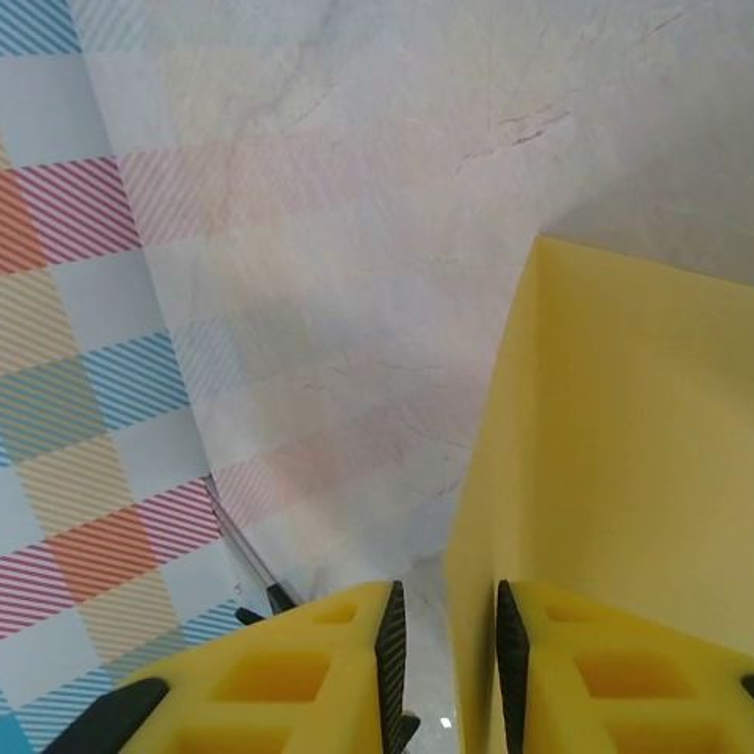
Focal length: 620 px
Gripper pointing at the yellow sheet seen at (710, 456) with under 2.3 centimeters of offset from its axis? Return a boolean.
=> False
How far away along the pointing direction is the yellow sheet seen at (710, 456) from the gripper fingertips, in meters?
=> 0.031 meters.
